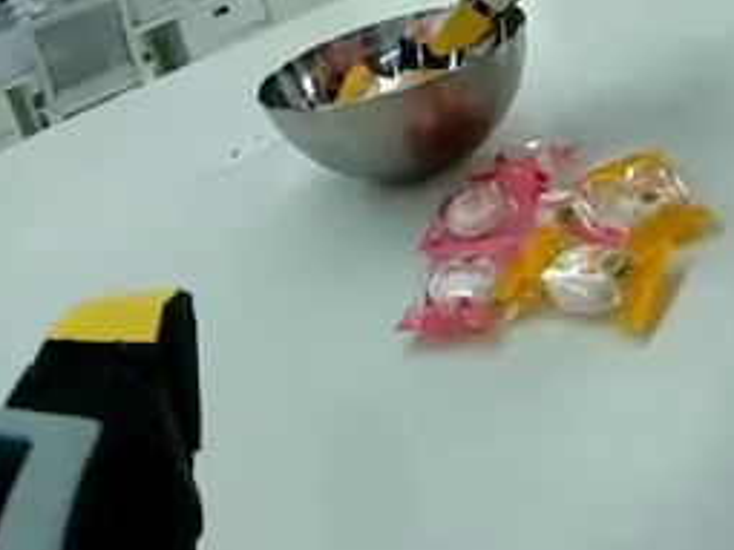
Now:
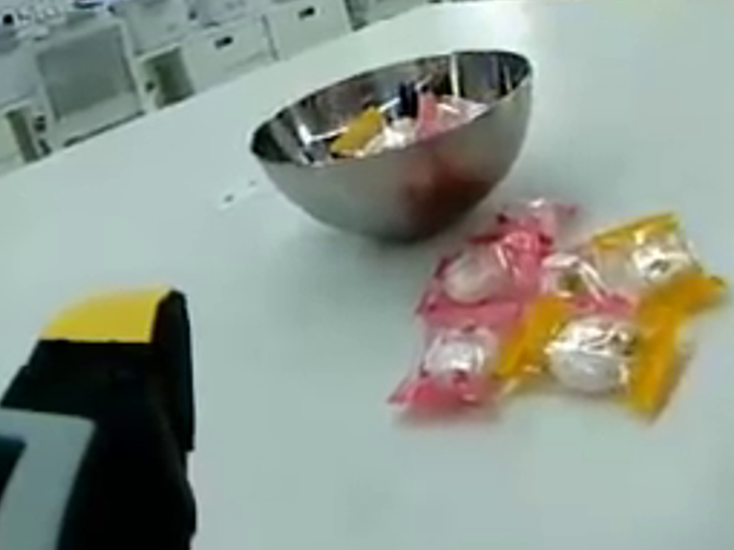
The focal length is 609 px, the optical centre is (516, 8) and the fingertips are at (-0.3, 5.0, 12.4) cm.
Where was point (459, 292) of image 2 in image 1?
[461, 227]
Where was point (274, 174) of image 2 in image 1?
[280, 121]
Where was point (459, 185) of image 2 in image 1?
[459, 126]
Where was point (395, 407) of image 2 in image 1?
[402, 334]
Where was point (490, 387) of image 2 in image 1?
[493, 313]
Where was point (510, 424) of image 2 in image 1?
[513, 347]
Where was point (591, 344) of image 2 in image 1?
[586, 269]
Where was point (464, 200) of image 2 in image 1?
[463, 144]
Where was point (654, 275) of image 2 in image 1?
[644, 206]
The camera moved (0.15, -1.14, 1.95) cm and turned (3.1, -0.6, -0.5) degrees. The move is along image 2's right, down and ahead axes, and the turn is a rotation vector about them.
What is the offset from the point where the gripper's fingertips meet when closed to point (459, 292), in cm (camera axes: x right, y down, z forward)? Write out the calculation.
Same point in image 1: (461, 227)
Lens distortion: too large to triangulate
Estimated depth ~ 29.4 cm
Right of the camera ~ -3.0 cm
Down from the camera ~ 14.9 cm
From the fingertips = (right, down, depth) - fingertips = (-3.0, 14.9, 29.4) - (-0.3, 5.0, 12.4) = (-2.7, 9.9, 17.0) cm
Between the fingers? no
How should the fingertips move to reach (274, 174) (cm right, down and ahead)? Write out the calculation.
Same point in image 1: (280, 121)
Lens distortion: too large to triangulate
Estimated depth ~ 33.3 cm
Right of the camera ~ -14.4 cm
Down from the camera ~ 9.9 cm
From the fingertips = (right, down, depth) - fingertips = (-14.4, 9.9, 33.3) - (-0.3, 5.0, 12.4) = (-14.1, 4.9, 20.9) cm
Between the fingers? no
